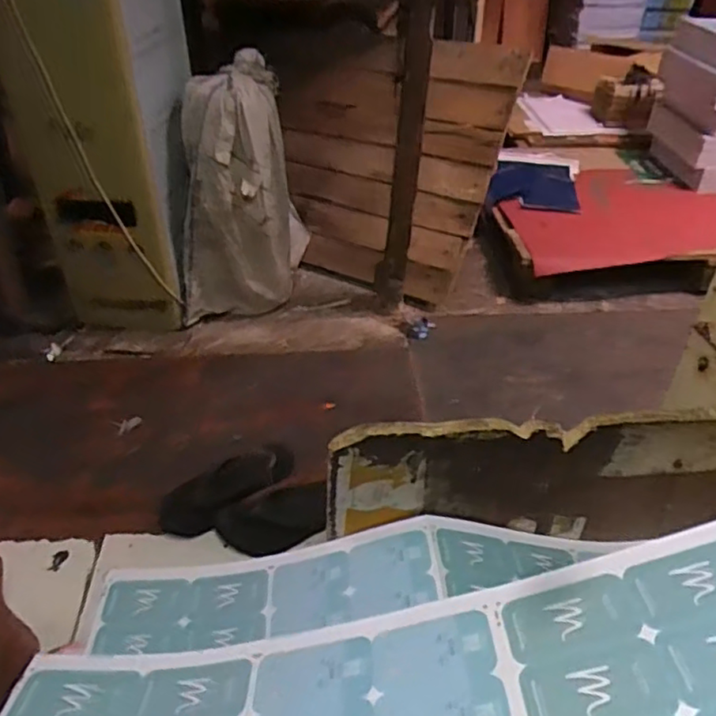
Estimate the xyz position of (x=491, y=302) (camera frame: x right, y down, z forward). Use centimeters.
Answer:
(37.1, -15.5, 175.8)

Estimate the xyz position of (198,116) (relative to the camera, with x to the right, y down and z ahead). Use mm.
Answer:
(-344, -522, 1367)

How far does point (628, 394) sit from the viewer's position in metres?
1.414

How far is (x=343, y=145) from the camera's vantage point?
1690 mm

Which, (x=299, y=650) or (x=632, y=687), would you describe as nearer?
(x=632, y=687)

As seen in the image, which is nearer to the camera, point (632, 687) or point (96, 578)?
point (632, 687)

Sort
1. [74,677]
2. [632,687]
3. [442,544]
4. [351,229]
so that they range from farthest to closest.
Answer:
[351,229] > [442,544] > [74,677] > [632,687]

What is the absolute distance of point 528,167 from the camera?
2.222m

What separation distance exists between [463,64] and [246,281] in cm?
74.4

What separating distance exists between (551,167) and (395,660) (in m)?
2.056

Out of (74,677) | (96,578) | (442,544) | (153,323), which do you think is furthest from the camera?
(153,323)

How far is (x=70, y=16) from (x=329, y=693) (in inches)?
50.31

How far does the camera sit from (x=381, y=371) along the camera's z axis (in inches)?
56.55

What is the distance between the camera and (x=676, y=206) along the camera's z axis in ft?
6.435

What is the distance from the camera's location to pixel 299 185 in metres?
1.715

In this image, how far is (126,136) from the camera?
4.351 ft

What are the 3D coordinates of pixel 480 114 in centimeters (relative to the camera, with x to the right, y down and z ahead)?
(30.9, -61.0, 158.7)

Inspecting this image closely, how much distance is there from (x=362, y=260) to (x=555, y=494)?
1178 mm

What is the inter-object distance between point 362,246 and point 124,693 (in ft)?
4.759

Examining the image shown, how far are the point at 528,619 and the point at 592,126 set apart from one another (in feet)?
7.907

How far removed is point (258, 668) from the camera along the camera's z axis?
51.7cm

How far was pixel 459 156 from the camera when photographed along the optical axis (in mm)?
1608

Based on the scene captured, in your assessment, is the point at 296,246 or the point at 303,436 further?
the point at 296,246
